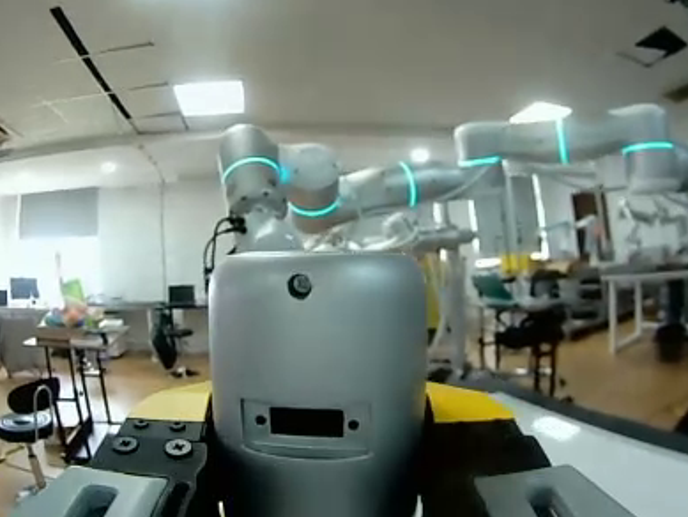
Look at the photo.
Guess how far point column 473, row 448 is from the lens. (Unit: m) 0.07 m
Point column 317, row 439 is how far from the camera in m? 0.07 m
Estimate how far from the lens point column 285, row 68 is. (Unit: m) 2.67 m
